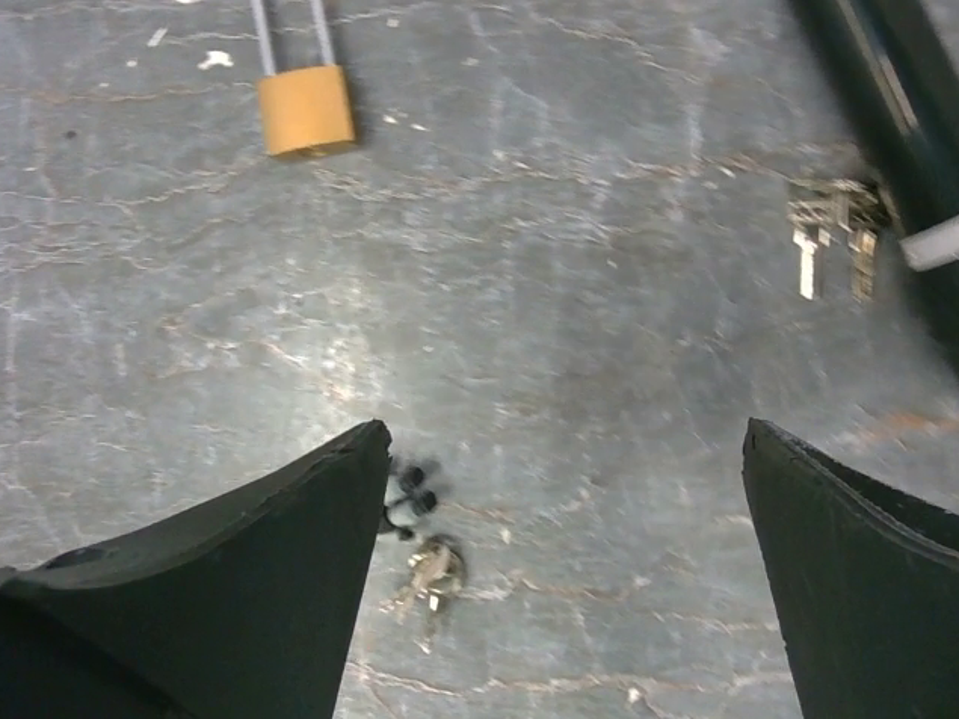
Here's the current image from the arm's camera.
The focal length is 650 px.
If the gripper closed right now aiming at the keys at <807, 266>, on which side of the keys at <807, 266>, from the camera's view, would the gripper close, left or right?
Left.
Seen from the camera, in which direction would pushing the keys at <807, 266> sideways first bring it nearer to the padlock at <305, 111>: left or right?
Left.
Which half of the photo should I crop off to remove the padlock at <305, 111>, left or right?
Left.
